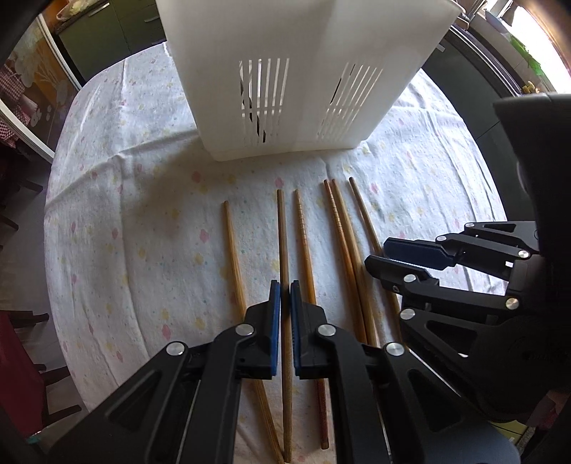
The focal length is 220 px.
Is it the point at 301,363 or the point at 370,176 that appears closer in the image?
the point at 301,363

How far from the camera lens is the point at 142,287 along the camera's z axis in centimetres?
14.0

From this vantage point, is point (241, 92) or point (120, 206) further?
point (120, 206)

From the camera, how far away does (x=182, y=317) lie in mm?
139

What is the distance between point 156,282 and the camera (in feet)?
0.465

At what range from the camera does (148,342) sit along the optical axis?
13.1 centimetres

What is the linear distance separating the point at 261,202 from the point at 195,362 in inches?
4.76

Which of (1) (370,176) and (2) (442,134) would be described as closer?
(1) (370,176)

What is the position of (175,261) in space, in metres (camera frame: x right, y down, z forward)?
(-0.079, 0.020, 0.147)

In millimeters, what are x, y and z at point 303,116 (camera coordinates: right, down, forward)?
(13, -76, 128)

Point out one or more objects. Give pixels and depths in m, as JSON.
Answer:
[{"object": "bench", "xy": [118, 228], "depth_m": 0.146}, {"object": "ringed chopstick", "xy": [303, 235], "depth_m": 0.159}, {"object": "white slotted utensil caddy", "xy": [296, 71], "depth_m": 0.088}]

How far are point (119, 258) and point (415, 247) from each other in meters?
0.226

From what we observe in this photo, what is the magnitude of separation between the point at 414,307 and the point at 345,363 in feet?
0.195

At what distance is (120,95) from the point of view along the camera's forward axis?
17.6 cm

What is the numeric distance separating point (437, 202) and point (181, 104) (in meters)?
0.280

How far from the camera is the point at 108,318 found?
0.129m

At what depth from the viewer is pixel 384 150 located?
18.7 cm

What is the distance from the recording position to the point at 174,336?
135mm
